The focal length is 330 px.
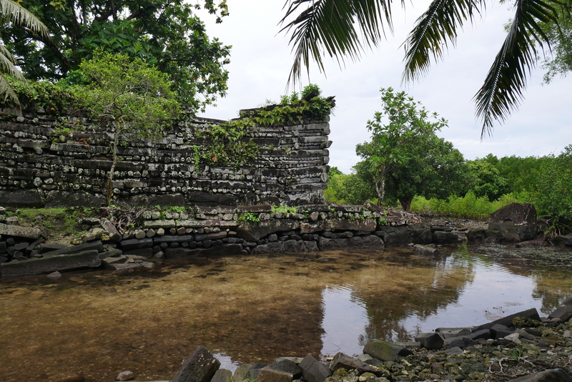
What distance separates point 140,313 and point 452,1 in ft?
20.2

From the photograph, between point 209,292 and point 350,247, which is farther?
point 350,247

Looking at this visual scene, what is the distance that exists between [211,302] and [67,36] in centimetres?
1725

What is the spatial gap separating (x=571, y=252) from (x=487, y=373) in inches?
464

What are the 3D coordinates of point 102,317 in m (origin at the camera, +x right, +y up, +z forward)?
(-2.38, -1.65, 4.28)

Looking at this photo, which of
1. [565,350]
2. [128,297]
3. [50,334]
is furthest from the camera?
[128,297]

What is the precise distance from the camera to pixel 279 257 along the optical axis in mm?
8773

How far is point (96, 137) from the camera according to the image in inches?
418

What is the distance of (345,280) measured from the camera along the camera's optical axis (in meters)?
6.68

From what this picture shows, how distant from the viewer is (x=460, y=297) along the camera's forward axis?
5742 millimetres

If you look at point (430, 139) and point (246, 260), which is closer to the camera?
point (246, 260)

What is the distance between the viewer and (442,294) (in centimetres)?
589

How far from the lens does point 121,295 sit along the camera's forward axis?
17.1 feet

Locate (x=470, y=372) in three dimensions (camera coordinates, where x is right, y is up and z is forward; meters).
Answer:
(1.38, -1.35, 2.46)

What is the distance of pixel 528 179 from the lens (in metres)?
27.0

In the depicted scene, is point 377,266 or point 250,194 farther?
point 250,194

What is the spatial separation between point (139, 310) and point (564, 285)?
7.87 meters

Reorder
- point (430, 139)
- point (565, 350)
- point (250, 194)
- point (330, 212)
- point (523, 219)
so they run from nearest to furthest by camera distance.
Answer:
1. point (565, 350)
2. point (330, 212)
3. point (250, 194)
4. point (523, 219)
5. point (430, 139)

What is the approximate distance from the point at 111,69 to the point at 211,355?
8986mm

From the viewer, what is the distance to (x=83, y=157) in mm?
10391

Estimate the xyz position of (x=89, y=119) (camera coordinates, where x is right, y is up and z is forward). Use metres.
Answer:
(-6.39, 2.31, 10.69)

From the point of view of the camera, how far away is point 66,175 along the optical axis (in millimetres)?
10086

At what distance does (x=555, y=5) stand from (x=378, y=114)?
361 inches
